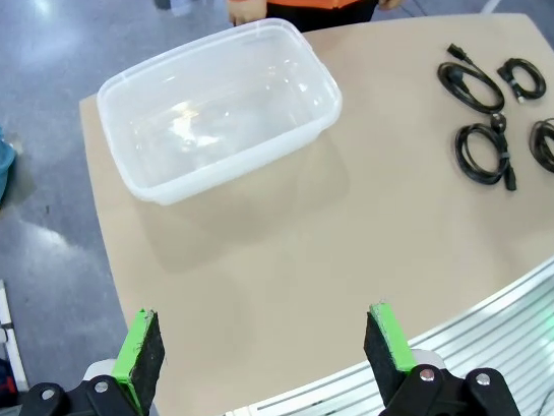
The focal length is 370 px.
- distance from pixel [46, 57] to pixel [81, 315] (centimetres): 147
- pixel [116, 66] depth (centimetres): 170
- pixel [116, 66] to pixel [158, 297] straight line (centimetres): 160
